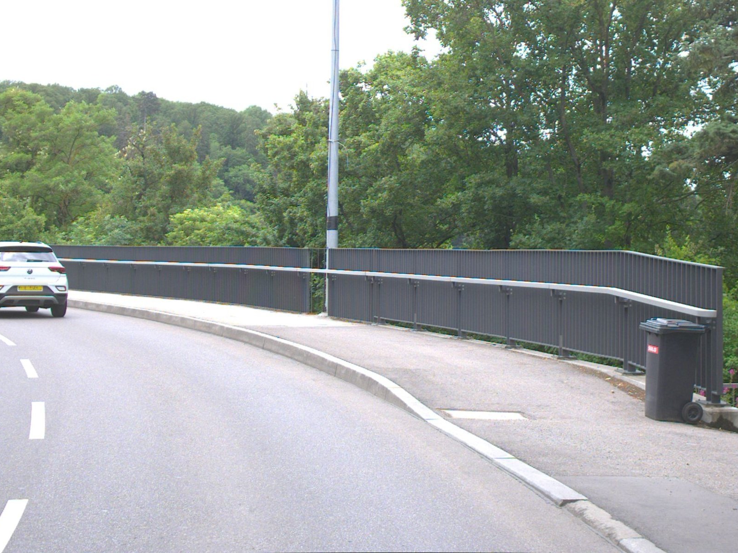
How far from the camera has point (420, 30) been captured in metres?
29.6

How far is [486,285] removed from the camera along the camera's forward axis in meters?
22.6

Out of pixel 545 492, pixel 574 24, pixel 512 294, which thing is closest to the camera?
pixel 545 492

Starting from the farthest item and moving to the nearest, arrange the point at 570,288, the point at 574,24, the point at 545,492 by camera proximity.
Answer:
the point at 574,24 → the point at 570,288 → the point at 545,492

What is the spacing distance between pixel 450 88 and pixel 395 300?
4.93m

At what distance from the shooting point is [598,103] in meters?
32.7

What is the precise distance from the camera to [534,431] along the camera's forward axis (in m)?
13.3

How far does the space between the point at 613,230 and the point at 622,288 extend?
1188cm

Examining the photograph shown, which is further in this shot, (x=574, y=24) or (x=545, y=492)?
(x=574, y=24)

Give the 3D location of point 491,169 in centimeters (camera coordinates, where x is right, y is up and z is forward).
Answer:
(250, 216, 3214)

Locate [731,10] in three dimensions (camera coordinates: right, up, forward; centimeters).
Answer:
(622, 455, 2705)

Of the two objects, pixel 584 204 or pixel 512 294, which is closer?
pixel 512 294

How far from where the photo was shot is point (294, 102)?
136 ft

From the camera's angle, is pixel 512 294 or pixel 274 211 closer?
pixel 512 294

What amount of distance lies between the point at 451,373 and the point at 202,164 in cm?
3235

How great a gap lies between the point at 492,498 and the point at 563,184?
2005cm

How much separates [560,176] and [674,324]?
67.9 feet

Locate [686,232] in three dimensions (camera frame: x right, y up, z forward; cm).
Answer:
(642, 90, 3194)

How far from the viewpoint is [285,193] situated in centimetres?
3975

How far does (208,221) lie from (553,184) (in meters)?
18.2

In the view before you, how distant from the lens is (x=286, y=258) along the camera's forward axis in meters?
33.3

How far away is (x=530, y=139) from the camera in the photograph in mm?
31547

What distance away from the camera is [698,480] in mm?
10586
